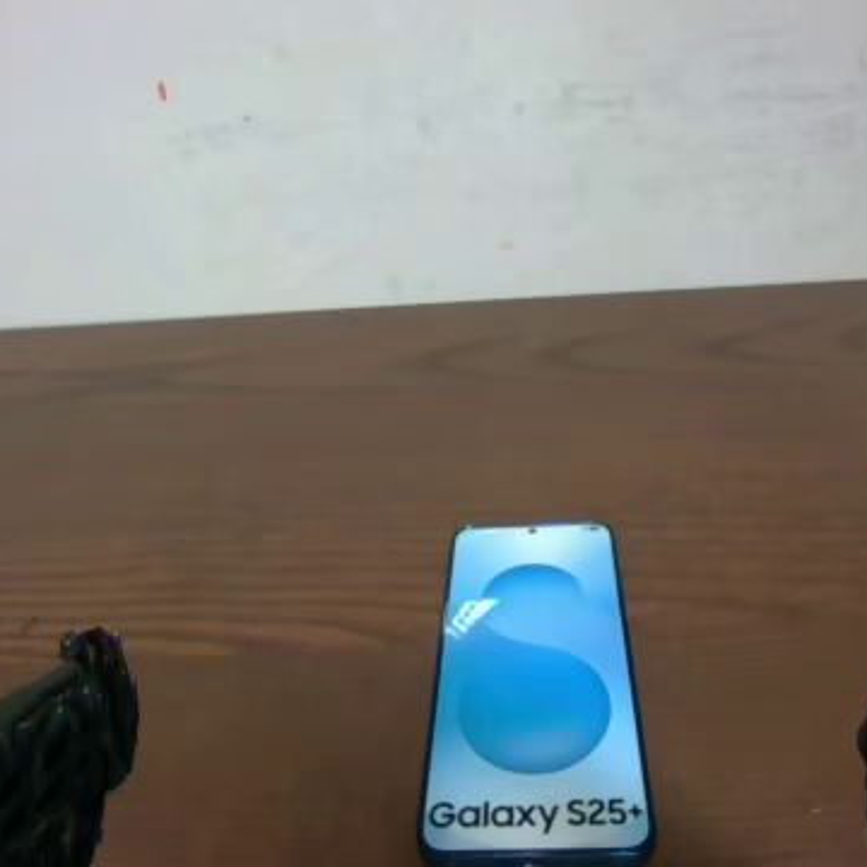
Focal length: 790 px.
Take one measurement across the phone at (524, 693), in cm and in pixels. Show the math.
Actual size ≈ 7.3 cm
Endpoints: (434, 693), (634, 693)
Size in pixels = 634 - 434 = 200 px
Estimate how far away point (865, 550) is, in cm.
35.4
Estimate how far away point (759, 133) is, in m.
0.55
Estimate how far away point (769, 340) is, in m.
0.53
